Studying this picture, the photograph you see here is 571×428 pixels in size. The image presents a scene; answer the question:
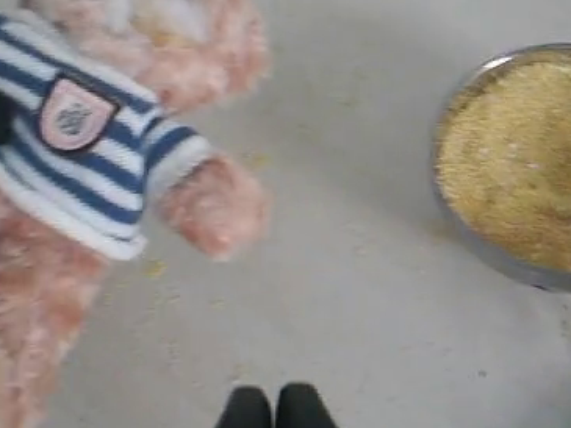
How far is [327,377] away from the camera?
42.9 centimetres

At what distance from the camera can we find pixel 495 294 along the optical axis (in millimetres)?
437

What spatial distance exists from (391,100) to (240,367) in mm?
206

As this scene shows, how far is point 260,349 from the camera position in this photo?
445mm

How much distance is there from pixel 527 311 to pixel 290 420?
13.91 inches

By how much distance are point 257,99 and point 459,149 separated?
16.9 centimetres

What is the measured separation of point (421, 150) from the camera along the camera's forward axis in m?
0.494

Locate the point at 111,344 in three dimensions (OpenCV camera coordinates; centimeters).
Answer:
(-10.5, 7.9, 46.3)

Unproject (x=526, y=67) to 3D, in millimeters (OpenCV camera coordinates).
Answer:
(134, -81, 434)

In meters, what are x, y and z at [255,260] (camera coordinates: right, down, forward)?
(-0.018, 0.029, 0.475)

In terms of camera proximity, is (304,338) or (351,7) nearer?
(304,338)

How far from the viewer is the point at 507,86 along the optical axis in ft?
1.432

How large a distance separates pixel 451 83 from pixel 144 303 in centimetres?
24.6

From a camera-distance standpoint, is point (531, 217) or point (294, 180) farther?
point (294, 180)

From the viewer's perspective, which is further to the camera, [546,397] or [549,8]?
[549,8]

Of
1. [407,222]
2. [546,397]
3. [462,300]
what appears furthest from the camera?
[407,222]

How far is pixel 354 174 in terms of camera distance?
0.494 metres

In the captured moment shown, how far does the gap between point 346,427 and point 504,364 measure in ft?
0.300

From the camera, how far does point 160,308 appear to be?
0.470 m

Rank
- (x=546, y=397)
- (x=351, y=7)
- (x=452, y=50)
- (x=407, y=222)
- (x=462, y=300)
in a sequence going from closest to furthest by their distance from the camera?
(x=546, y=397) → (x=462, y=300) → (x=407, y=222) → (x=452, y=50) → (x=351, y=7)

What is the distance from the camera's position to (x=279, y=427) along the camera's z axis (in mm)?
101

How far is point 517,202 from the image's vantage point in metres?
0.416
